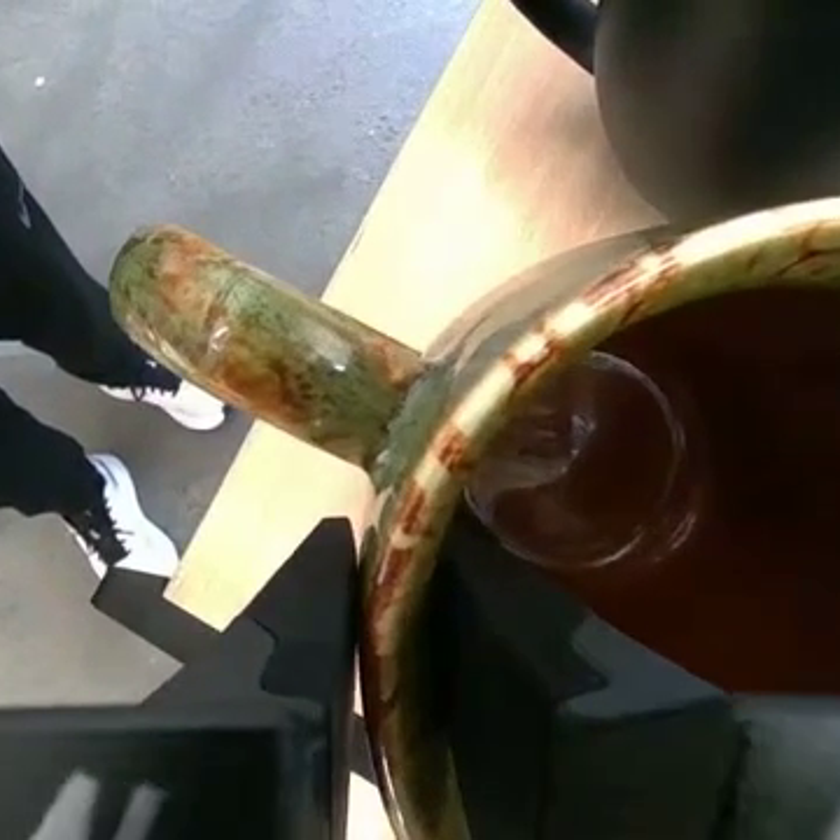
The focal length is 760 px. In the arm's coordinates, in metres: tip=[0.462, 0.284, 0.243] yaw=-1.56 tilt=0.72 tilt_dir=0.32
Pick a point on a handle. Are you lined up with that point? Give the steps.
Handle: at (290, 360)
Where the gripper would land if lowered straight down: (397, 552)
Offset right in the picture ≈ -0.011 m
Offset up in the picture ≈ 0.024 m
Picture right, in the arm's axes = (cos(yaw), sin(yaw)) = (cos(-1.56), sin(-1.56)) = (0.011, -1.000)
Picture up, in the arm's axes = (-sin(yaw), cos(yaw)) = (1.000, 0.011)
Move = offset right * picture right + offset up * picture up = -0.011 * (0.011, -1.000) + 0.024 * (1.000, 0.011) = (0.024, 0.011) m
New position = tip + move = (0.462, 0.284) + (0.024, 0.011) = (0.486, 0.295) m
Length of the move = sqrt(0.024^2 + 0.011^2) = 0.026 m
Lined up (within 0.02 m)? 0.026 >= 0.02, so no
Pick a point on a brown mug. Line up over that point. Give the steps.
Brown mug: at (787, 360)
Where the gripper would land if lowered straight down: (397, 552)
Offset right in the picture ≈ 0.063 m
Offset up in the picture ≈ 0.034 m
Picture right, in the arm's axes = (cos(yaw), sin(yaw)) = (cos(-1.56), sin(-1.56)) = (0.011, -1.000)
Picture up, in the arm's axes = (-sin(yaw), cos(yaw)) = (1.000, 0.011)
Move = offset right * picture right + offset up * picture up = 0.063 * (0.011, -1.000) + 0.034 * (1.000, 0.011) = (0.035, -0.063) m
New position = tip + move = (0.462, 0.284) + (0.035, -0.063) = (0.497, 0.221) m
Length of the move = sqrt(0.035^2 + (-0.063)^2) = 0.072 m
Lined up before the move (within 0.02 m)? 0.072 >= 0.02, so no
